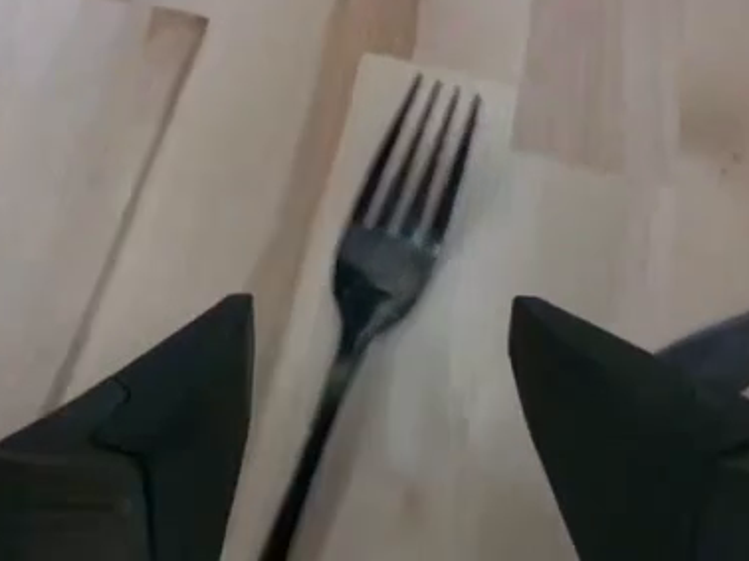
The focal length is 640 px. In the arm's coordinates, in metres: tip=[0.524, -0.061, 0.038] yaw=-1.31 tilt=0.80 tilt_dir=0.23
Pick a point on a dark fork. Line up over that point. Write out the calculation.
Dark fork: pixel (385, 252)
Where the gripper would land: (367, 369)
Gap right in the image ≈ 0.004 m
Gap up in the image ≈ 0.028 m
Image right, in the arm's axes = (cos(yaw), sin(yaw)) = (cos(-1.31), sin(-1.31)) = (0.258, -0.966)
Image up, in the arm's axes = (-sin(yaw), cos(yaw)) = (0.966, 0.258)
Move = gap right · image right + gap up · image up = 0.004 · (0.258, -0.966) + 0.028 · (0.966, 0.258) = (0.028, 0.003) m
New position = tip + move = (0.524, -0.061) + (0.028, 0.003) = (0.552, -0.058) m
Distance to move = √(0.028² + 0.003²) = 0.028 m
Lined up already (within 0.02 m)? 0.028 ≥ 0.02, so no
